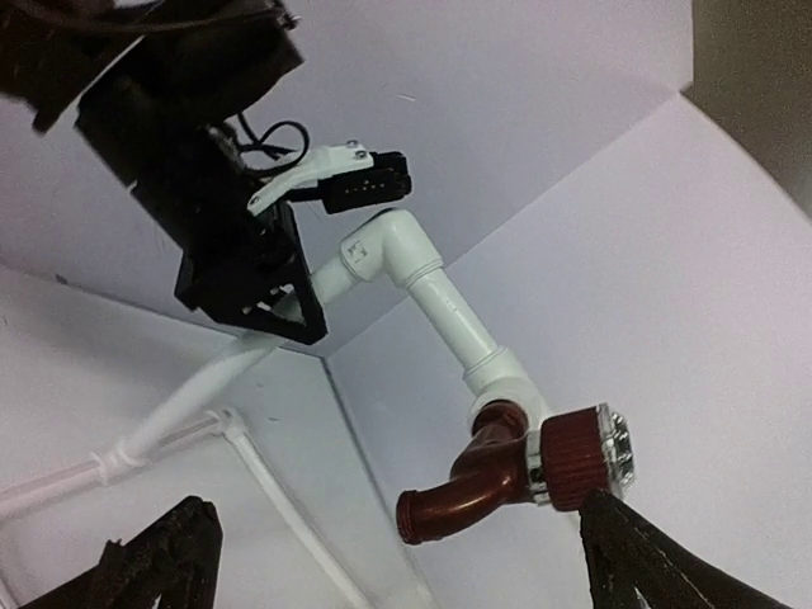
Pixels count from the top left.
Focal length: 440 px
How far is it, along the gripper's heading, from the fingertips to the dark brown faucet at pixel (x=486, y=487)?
About 4.9 cm along the axis.
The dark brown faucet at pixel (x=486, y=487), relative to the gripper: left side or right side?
For the dark brown faucet at pixel (x=486, y=487), it's right.
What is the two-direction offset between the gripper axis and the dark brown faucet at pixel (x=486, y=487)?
To center the dark brown faucet at pixel (x=486, y=487) on the tool axis, the gripper moves 3.3 cm to the right and 4.7 cm down.
